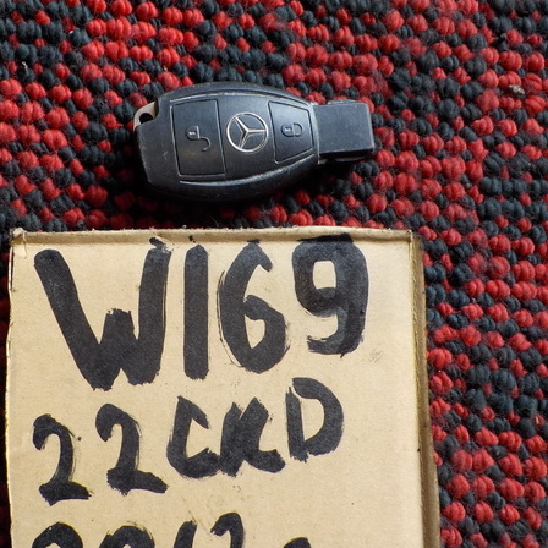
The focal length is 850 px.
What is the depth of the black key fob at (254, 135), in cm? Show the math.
Edge pixels: (137, 153), (372, 122)
Actual span ≈ 7.6 cm
Apparent span = √((372 − 137)² + (153 − 122)²) = 237 px
Depth = focal length × actual span / apparent span = 850 × 7.6 / 237 = 27.3 cm
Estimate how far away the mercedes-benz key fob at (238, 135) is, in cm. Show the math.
Edge pixels: (135, 141), (375, 141)
Actual span ≈ 7.7 cm
Apparent span = 375 − 135 = 240 px
Depth = focal length × actual span / apparent span = 850 × 7.7 / 240 = 27.3 cm
